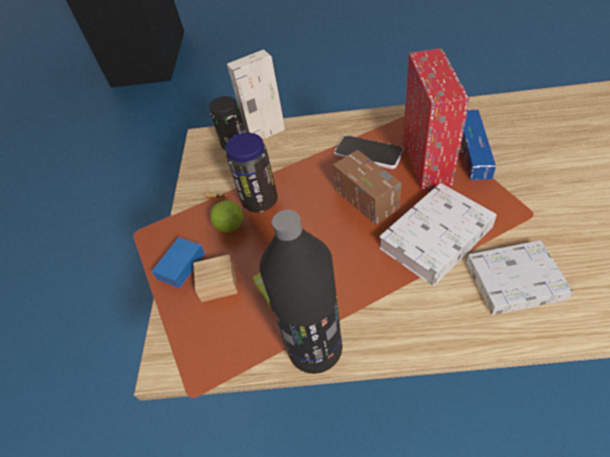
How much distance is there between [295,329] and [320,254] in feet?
0.40

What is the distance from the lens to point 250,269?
2.703ft

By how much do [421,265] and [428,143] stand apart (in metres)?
0.23

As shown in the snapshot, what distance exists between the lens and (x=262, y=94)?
3.215 ft

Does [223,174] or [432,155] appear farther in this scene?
[223,174]

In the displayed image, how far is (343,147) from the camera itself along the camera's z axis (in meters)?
1.00

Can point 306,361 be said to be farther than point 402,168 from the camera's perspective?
No

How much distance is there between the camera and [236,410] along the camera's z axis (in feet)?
4.28

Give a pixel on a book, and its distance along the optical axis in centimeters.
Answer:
(437,233), 78.3 centimeters

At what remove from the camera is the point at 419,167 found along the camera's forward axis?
0.89 meters

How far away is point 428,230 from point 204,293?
407 mm

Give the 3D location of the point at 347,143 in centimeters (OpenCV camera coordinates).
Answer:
(9.7, -19.0, 100.3)

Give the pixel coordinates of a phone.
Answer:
(372, 150)

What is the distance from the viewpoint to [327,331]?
598mm

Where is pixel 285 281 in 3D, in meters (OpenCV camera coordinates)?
(-0.022, 0.059, 0.502)

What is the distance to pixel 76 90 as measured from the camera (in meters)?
2.55

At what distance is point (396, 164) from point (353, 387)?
2.305 ft

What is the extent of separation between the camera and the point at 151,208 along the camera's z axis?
6.152ft

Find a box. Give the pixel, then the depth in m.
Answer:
(433, 117), 0.762 m

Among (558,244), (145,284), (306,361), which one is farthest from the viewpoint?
(145,284)
